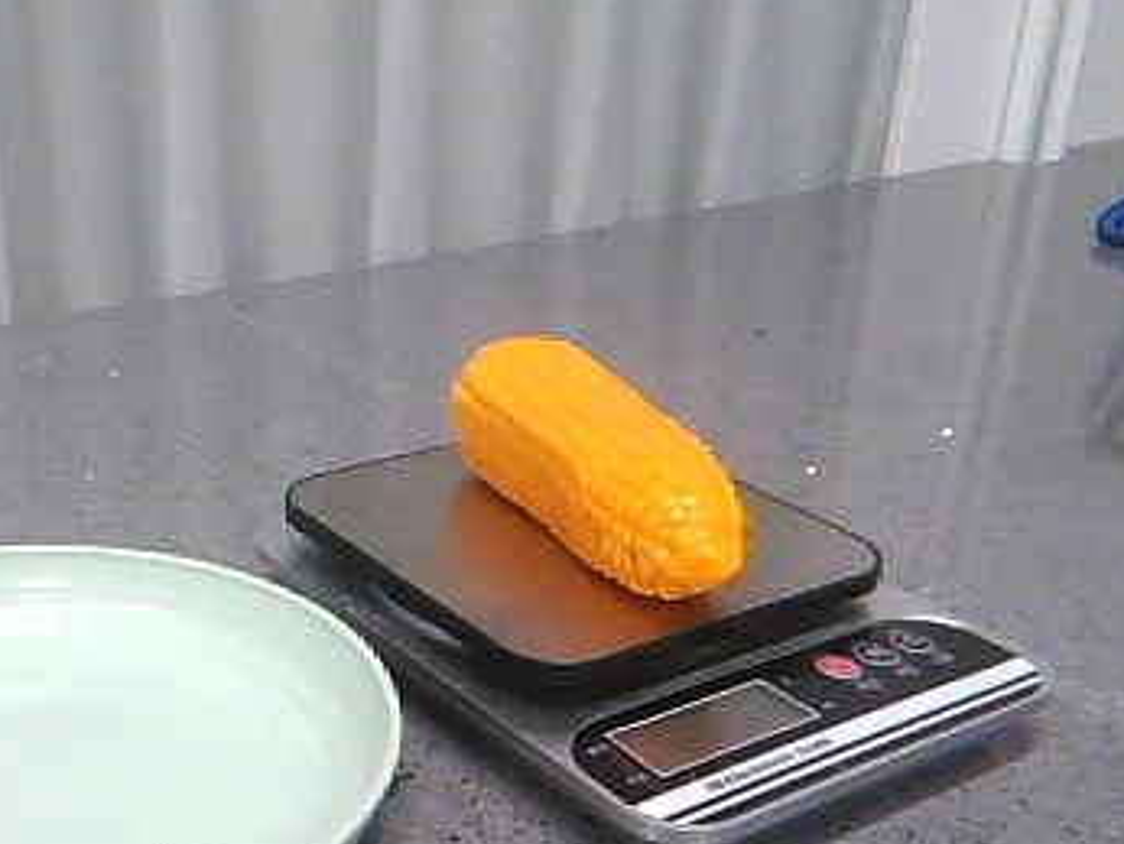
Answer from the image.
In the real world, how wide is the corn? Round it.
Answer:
About 0.05 m
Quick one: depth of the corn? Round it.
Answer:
About 0.42 m
